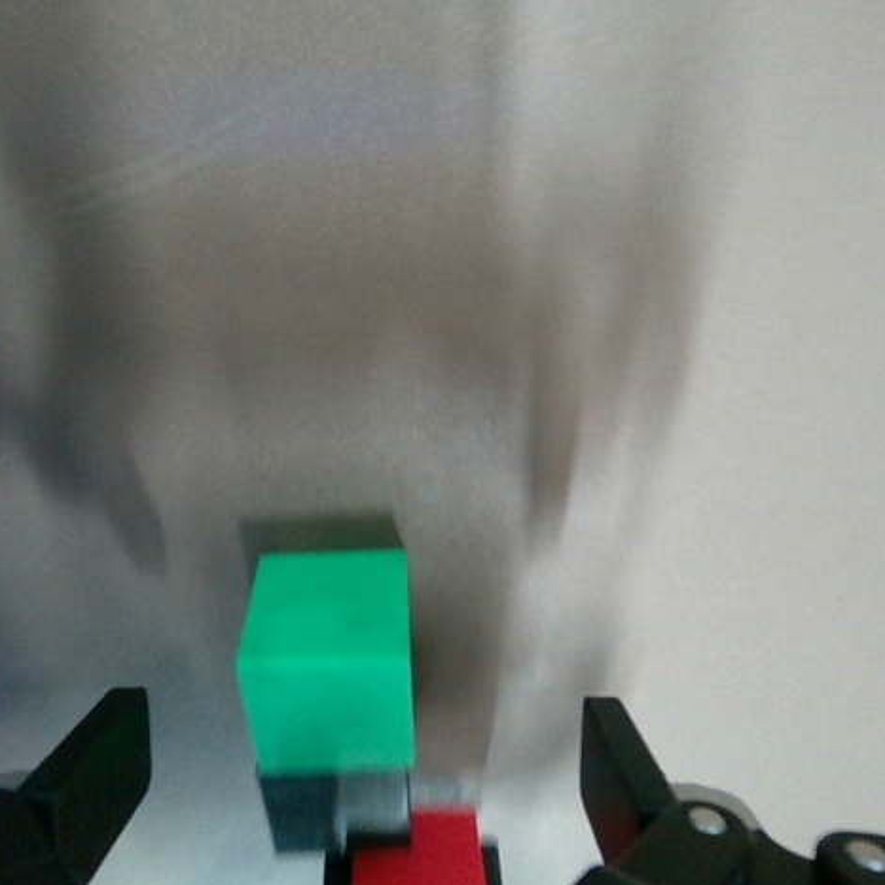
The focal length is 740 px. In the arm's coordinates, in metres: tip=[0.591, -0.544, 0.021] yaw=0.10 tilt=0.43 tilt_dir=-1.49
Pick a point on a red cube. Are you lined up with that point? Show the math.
Red cube: at (417, 863)
Spot straight below the gripper: (367, 740)
Error right in the picture ≈ 0.012 m
Error up in the picture ≈ -0.035 m
Picture right, in the arm's axes = (cos(yaw), sin(yaw)) = (cos(0.10), sin(0.10)) = (0.995, 0.100)
Picture up, in the arm's axes = (-sin(yaw), cos(yaw)) = (-0.100, 0.995)
Move = error right × picture right + error up × picture up = 0.012 × (0.995, 0.100) + (-0.035) × (-0.100, 0.995) = (0.015, -0.034) m
New position = tip + move = (0.591, -0.544) + (0.015, -0.034) = (0.606, -0.578) m
Length of the move = √(0.015² + (-0.034)²) = 0.037 m
Lined up (within 0.02 m)? 0.037 ≥ 0.02, so no
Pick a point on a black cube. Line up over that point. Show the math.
Black cube: at (300, 806)
Spot straight below the gripper: (367, 740)
Error right in the picture ≈ -0.016 m
Error up in the picture ≈ -0.015 m
Picture right, in the arm's axes = (cos(yaw), sin(yaw)) = (cos(0.10), sin(0.10)) = (0.995, 0.100)
Picture up, in the arm's axes = (-sin(yaw), cos(yaw)) = (-0.100, 0.995)
Move = error right × picture right + error up × picture up = -0.016 × (0.995, 0.100) + (-0.015) × (-0.100, 0.995) = (-0.014, -0.017) m
New position = tip + move = (0.591, -0.544) + (-0.014, -0.017) = (0.577, -0.561) m
Length of the move = √((-0.014)² + (-0.017)²) = 0.022 m
Lined up before the move (within 0.02 m)? 0.022 ≥ 0.02, so no
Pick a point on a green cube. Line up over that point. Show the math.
Green cube: at (328, 654)
Spot straight below the gripper: (367, 740)
Error right in the picture ≈ -0.005 m
Error up in the picture ≈ 0.031 m
Picture right, in the arm's axes = (cos(yaw), sin(yaw)) = (cos(0.10), sin(0.10)) = (0.995, 0.100)
Picture up, in the arm's axes = (-sin(yaw), cos(yaw)) = (-0.100, 0.995)
Move = error right × picture right + error up × picture up = -0.005 × (0.995, 0.100) + 0.031 × (-0.100, 0.995) = (-0.008, 0.030) m
New position = tip + move = (0.591, -0.544) + (-0.008, 0.030) = (0.583, -0.514) m
Length of the move = √((-0.008)² + 0.030²) = 0.031 m
Lined up before the move (within 0.02 m)? 0.031 ≥ 0.02, so no
